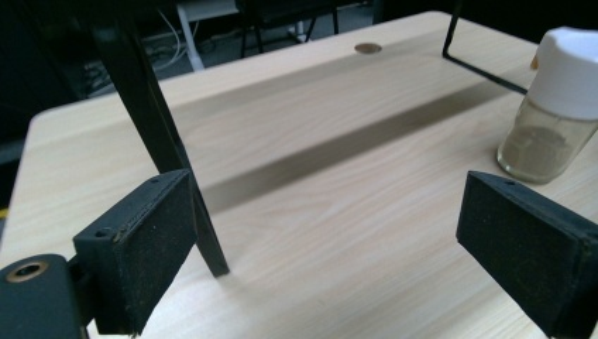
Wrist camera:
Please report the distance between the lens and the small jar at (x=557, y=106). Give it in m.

0.252

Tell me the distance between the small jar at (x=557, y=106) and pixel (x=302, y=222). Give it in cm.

23.4

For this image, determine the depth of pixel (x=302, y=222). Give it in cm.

27.2

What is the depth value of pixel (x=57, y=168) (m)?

0.341

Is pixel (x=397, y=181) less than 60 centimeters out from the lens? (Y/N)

Y

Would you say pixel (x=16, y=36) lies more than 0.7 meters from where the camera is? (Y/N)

Y

